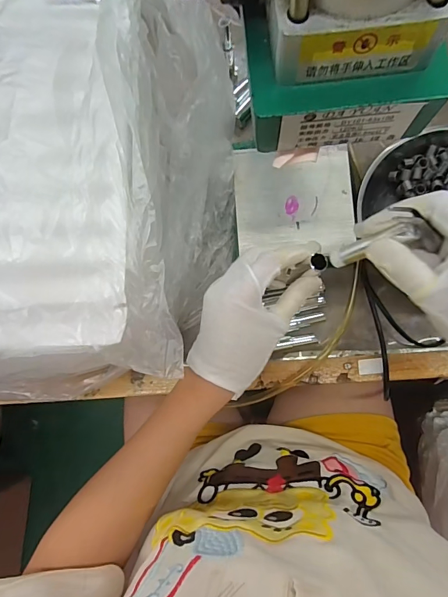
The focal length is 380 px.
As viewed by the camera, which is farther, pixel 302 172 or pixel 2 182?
pixel 302 172

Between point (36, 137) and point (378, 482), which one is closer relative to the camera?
point (36, 137)

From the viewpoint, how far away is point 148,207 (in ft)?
0.875

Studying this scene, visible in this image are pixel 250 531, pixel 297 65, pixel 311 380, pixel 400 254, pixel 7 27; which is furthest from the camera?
pixel 311 380

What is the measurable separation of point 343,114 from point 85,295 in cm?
19.1

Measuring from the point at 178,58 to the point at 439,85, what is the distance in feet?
0.921

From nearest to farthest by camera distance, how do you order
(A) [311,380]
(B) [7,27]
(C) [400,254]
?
(C) [400,254], (B) [7,27], (A) [311,380]

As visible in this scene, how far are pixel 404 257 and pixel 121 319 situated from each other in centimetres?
19.1

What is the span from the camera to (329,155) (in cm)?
40.8

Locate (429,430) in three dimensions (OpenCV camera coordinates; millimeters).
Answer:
(320, 206, 560)

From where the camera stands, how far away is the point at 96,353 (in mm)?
261

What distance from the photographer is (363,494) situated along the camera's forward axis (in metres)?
0.356

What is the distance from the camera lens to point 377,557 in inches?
9.67

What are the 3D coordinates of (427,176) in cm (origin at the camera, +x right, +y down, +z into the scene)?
(22.7, -13.4, 42.4)

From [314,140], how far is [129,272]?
0.486ft

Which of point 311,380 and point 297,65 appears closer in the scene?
point 297,65

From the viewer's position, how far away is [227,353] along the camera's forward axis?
310 mm

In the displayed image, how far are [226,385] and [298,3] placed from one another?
0.250 metres

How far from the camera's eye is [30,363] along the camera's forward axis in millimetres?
262

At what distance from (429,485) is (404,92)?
543mm

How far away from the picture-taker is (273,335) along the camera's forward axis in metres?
0.318

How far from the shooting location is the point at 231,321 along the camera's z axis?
0.993 ft

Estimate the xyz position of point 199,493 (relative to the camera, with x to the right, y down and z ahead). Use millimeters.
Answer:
(-27, 213, 400)
